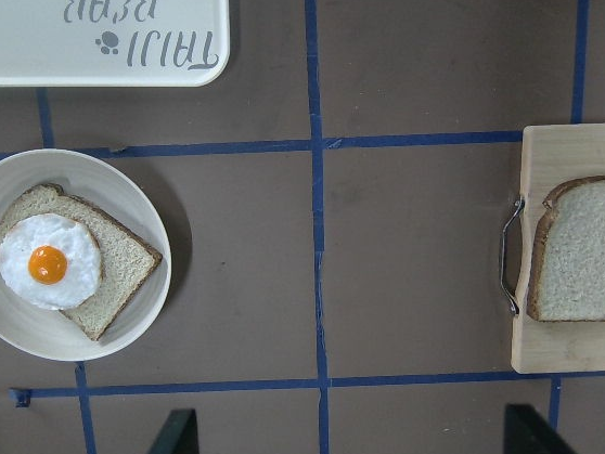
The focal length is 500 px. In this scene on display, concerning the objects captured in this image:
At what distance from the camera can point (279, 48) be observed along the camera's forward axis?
1.468 feet

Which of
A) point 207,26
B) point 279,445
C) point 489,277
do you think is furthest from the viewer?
point 279,445

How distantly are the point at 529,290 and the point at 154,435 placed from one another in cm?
40.2

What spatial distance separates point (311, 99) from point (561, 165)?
0.232 m

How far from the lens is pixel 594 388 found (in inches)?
19.93

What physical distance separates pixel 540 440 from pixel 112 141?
436 mm

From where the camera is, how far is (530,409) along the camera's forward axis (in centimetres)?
13.8

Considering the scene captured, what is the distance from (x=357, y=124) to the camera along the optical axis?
459mm

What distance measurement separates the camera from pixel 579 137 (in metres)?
0.446

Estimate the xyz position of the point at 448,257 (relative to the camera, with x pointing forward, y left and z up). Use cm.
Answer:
(48.2, -14.0, -2.9)

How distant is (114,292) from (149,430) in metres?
0.160

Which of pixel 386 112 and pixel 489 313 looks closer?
pixel 386 112

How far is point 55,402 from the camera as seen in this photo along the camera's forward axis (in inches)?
20.35

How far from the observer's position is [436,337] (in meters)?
0.497

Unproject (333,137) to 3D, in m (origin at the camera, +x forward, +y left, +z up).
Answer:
(0.462, -0.028, 0.082)

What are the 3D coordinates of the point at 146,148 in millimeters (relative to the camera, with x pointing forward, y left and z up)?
(467, 143, 72)

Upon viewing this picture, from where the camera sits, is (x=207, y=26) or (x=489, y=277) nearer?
(x=207, y=26)

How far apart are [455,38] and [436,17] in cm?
2.5

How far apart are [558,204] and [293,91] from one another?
0.846 ft

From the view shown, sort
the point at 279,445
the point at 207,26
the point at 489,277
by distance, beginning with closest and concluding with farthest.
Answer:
the point at 207,26
the point at 489,277
the point at 279,445

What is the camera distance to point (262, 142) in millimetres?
463

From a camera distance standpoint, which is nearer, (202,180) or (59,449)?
(202,180)

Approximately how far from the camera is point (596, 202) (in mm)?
446
